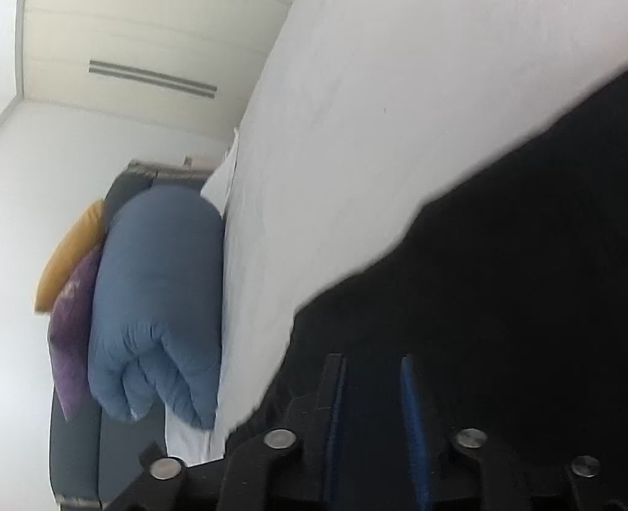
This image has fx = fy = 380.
Relative to the camera, the point at (x=112, y=73) sits at a depth of 2.7 meters.
Between the point at (x=101, y=85) and the point at (x=172, y=129), the one that comes first in depth is the point at (x=101, y=85).
Along the camera's viewing axis, the point at (x=158, y=103) is 3.1 meters out.
Between the point at (x=580, y=62) and the point at (x=158, y=103), the distance is 3.6 meters.
Seen from the camera, the point at (x=82, y=85) lies at a depth of 2.8 meters.
From the viewpoint, the point at (x=92, y=132) is farther than the point at (x=580, y=62) by approximately 2.8 meters.
